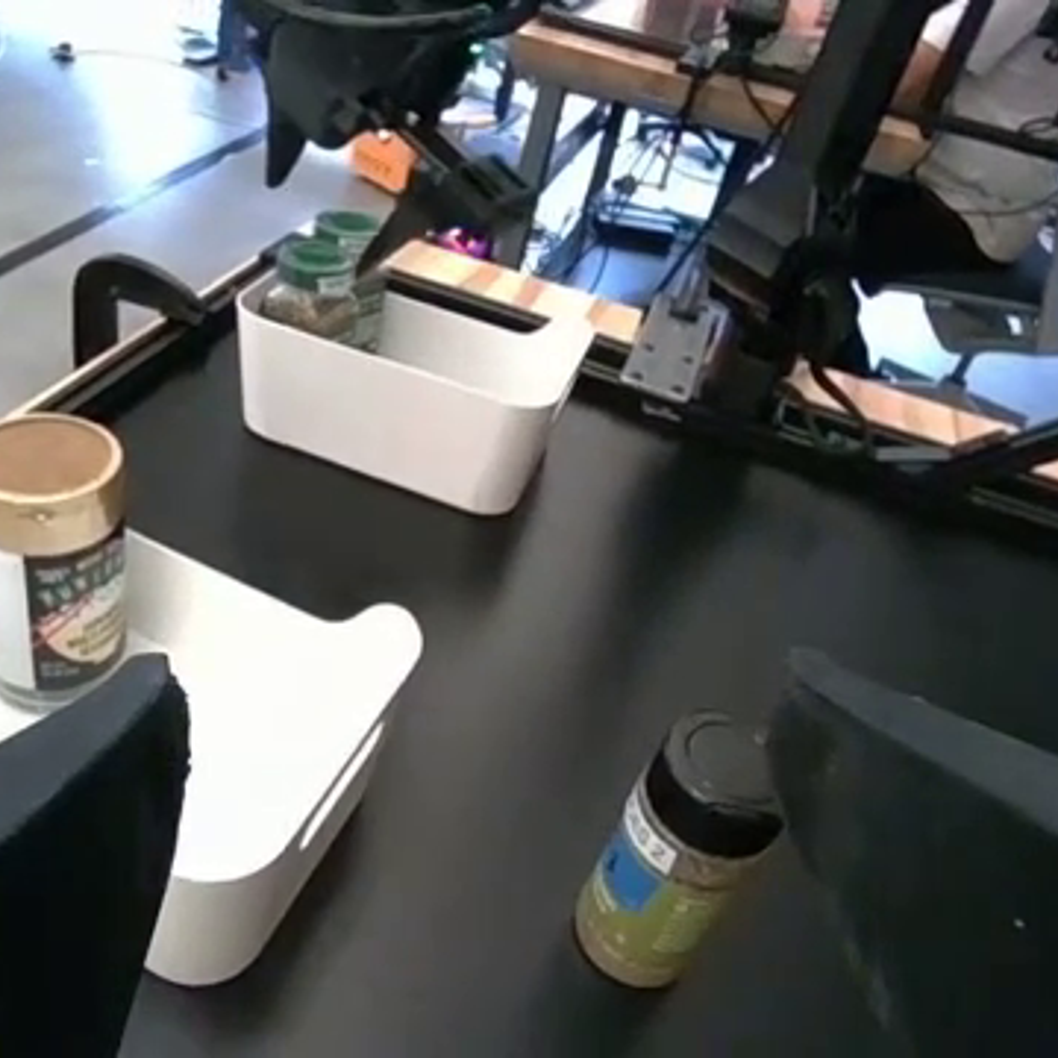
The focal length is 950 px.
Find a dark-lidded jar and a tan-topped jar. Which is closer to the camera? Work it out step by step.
Dark-lidded jar: pixel (689, 856), depth ≈ 29.9 cm
Tan-topped jar: pixel (42, 559), depth ≈ 34.2 cm
Comparison: 29.9 < 34.2
Closer to the camera: dark-lidded jar
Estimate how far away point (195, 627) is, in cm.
41.1
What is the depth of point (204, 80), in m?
4.245
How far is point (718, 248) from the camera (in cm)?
62.1
